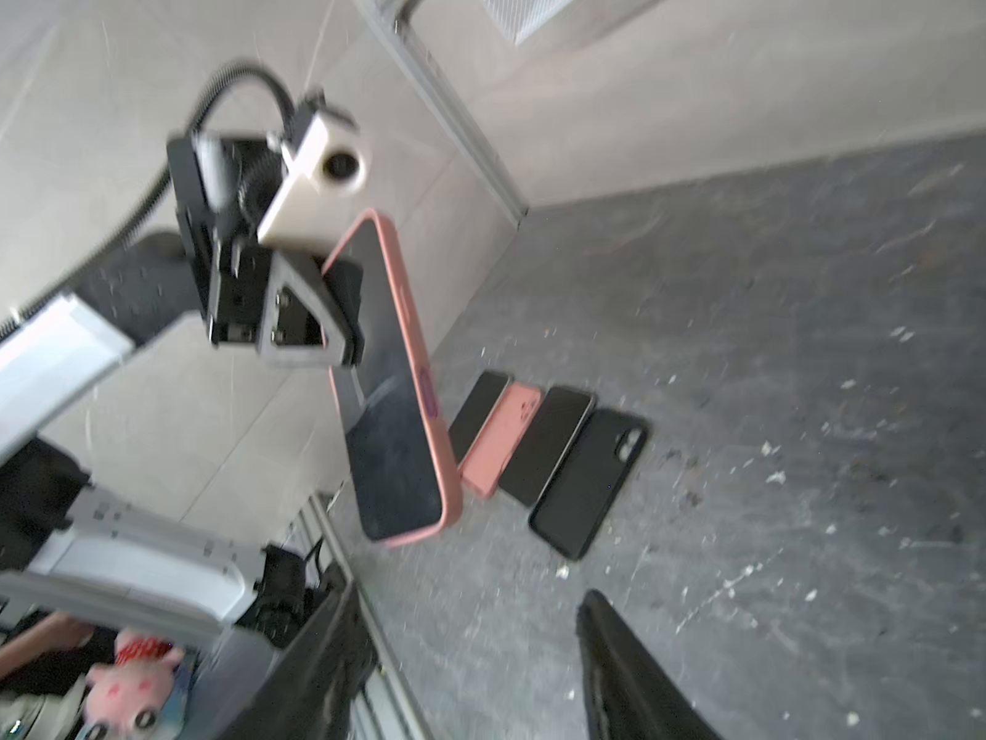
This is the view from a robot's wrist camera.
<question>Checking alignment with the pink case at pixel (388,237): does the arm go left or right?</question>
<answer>left</answer>
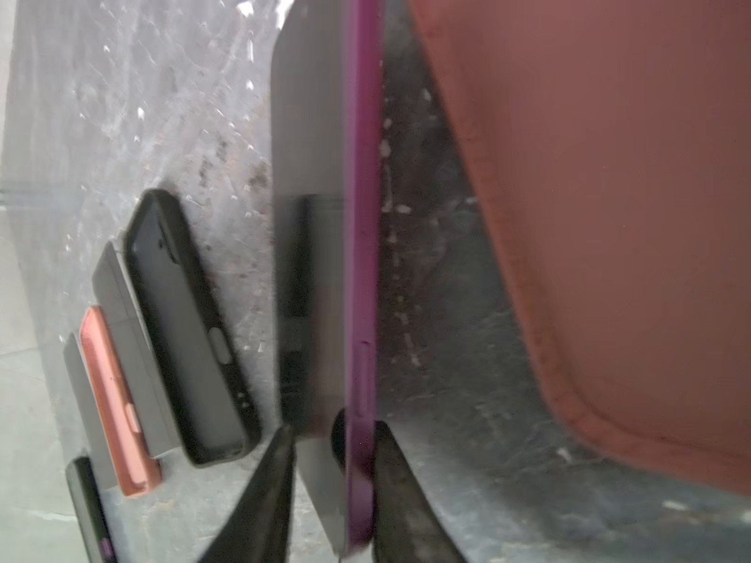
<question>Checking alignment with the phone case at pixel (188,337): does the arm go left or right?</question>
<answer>left</answer>
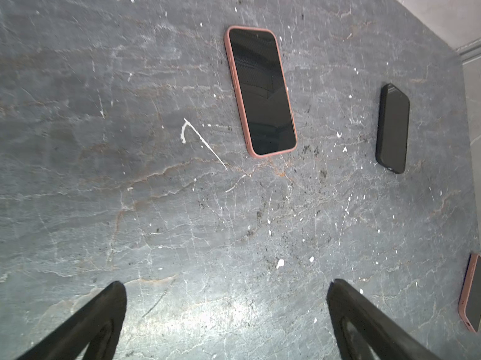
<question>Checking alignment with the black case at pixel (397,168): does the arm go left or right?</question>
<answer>right</answer>
